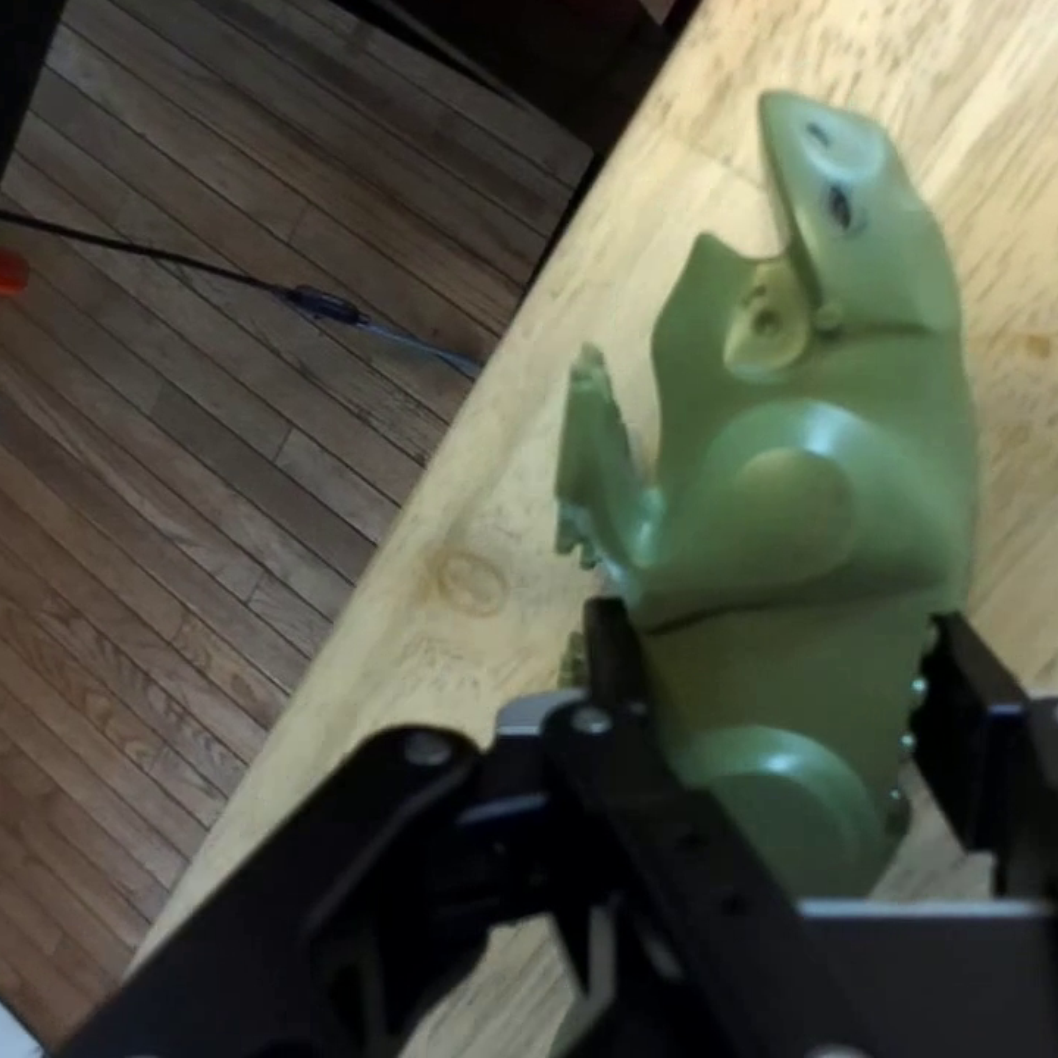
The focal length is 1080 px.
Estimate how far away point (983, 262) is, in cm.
16.5
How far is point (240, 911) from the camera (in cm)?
9.3
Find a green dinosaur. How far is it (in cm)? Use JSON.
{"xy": [781, 548], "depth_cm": 13.4}
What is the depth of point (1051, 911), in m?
0.096
